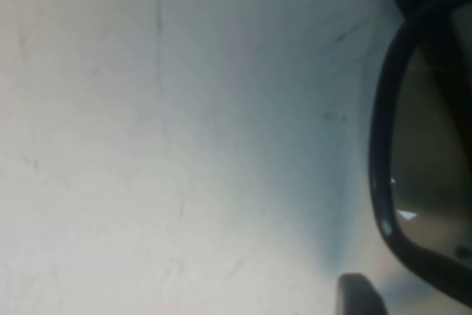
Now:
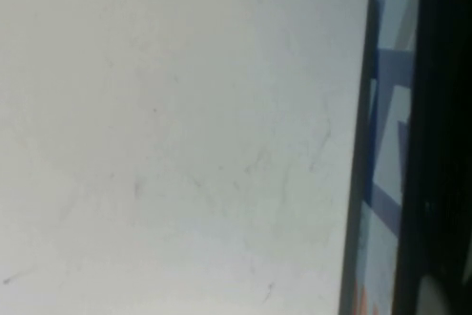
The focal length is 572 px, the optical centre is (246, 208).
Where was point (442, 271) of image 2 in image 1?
moved
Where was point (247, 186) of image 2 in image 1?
out of view
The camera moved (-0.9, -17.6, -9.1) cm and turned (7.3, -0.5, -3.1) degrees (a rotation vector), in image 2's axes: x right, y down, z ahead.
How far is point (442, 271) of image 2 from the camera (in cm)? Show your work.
In image 1: it moved, so can't triangulate
Depth by eye: about 13.0 cm
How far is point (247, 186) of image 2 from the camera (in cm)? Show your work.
In image 1: out of view, so can't triangulate
Depth by eye: about 15.9 cm
